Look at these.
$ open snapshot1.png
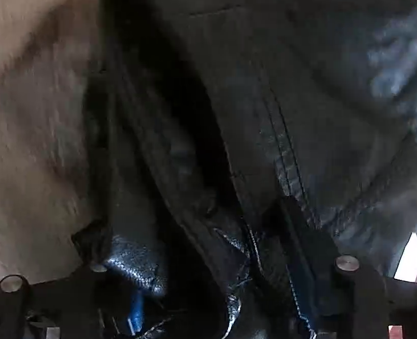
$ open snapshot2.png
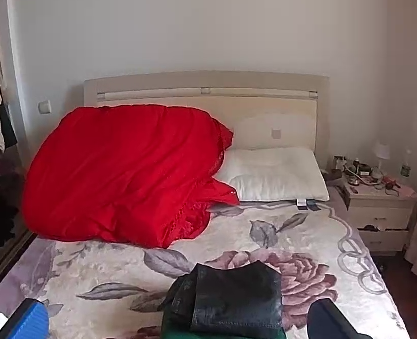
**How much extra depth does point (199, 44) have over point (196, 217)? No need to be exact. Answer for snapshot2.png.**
43 cm.

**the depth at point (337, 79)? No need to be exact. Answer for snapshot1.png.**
15 cm.

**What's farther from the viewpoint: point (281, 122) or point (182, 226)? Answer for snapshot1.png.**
Point (281, 122).

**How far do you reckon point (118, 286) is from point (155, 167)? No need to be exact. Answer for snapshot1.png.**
4 cm.

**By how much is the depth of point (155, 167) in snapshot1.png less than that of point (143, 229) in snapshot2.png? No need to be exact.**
105 cm.

